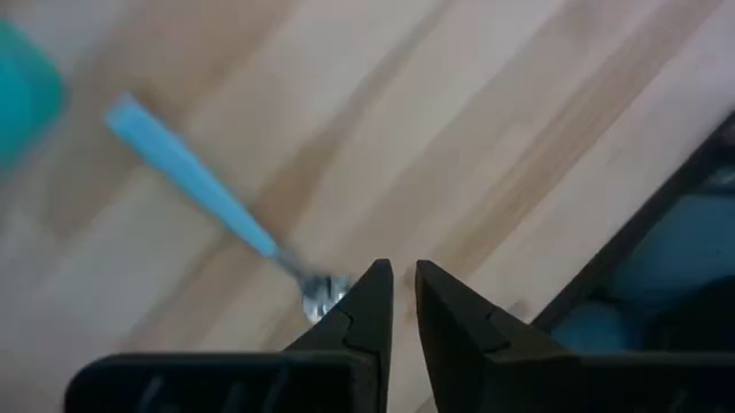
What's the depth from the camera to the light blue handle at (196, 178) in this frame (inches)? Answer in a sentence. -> The light blue handle at (196, 178) appears at a camera distance of 6.5 in.
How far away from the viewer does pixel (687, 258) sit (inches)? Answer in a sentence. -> Pixel (687, 258) has a depth from the camera of 10.7 in.
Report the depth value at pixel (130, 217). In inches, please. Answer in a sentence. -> Pixel (130, 217) appears at a camera distance of 6.7 in.
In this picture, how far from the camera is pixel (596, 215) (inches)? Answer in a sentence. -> The distance between the lens and pixel (596, 215) is 9.8 in.
